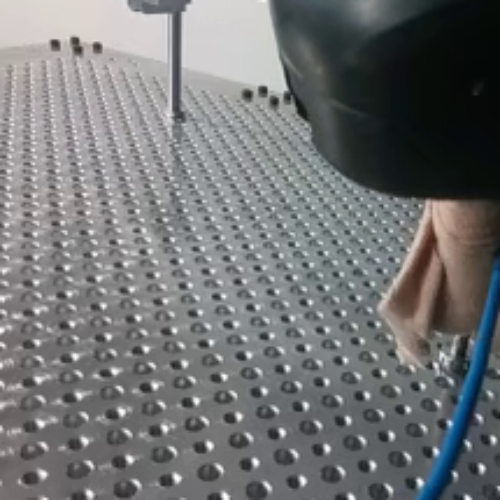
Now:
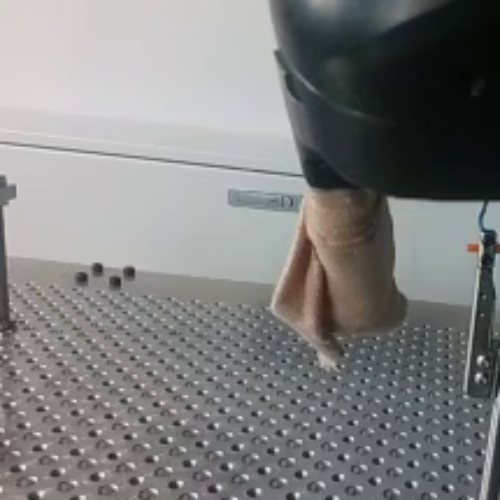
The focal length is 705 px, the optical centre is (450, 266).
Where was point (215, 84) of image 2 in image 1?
out of view
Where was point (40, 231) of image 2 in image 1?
[241, 71]
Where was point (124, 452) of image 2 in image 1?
[235, 210]
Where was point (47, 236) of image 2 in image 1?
[246, 76]
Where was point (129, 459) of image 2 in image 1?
[237, 215]
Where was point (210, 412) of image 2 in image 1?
[311, 200]
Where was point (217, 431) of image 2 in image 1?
[311, 212]
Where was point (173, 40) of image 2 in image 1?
out of view
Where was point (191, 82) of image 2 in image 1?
out of view
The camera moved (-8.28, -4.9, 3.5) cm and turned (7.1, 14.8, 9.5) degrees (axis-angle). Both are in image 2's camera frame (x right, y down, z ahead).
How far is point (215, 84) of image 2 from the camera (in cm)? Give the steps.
In image 1: out of view, so can't triangulate
Depth by eye ≈ 127.5 cm
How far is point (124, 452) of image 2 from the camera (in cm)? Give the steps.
In image 1: (235, 210)
Lens distortion: small
Corrected for the turn = (235, 210) rotated by (-7.1, -14.8, -9.5) degrees = (14, 353)
Shift in x = 14 − 124 = -110 px
Pixels from centre = 14 − 450 = -436 px
Depth = (focal length × move right − pixels from centre × move ahead) / shift = (705 × (-8.28) − (-436) × 3.5) / (-110) = (-5837.4 − (-1526)) / (-110) = -4311.4 / (-110) = 39.2 cm
